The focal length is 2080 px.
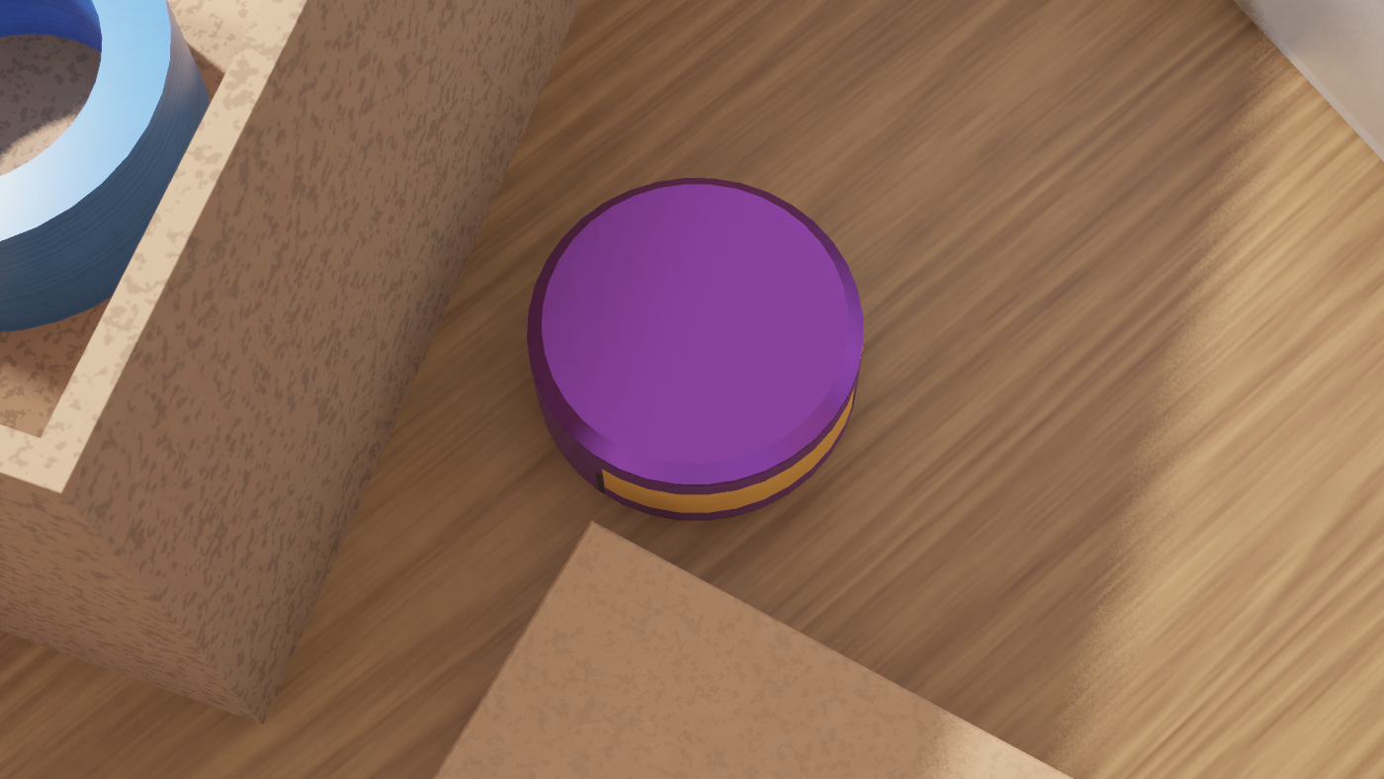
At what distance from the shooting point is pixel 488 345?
1.826 feet

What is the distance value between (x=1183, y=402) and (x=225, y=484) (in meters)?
0.25

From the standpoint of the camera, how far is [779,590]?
529mm

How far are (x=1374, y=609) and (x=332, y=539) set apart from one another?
264mm

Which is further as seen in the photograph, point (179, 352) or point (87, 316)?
point (87, 316)

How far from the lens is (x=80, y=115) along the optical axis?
1.730ft

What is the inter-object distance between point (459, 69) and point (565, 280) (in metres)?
0.06

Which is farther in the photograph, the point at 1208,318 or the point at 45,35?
the point at 45,35

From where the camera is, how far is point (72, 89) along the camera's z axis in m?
0.59

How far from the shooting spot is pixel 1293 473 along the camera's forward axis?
1.768ft

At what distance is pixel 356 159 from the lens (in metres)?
0.46

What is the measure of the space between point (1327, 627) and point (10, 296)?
348mm

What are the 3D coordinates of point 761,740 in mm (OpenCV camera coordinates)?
(16, 83, 488)

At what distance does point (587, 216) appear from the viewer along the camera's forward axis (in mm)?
535

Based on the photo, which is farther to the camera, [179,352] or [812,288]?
[812,288]

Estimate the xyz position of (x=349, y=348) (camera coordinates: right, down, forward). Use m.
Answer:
(-0.081, -0.010, 0.491)

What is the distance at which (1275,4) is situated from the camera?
56.7 centimetres
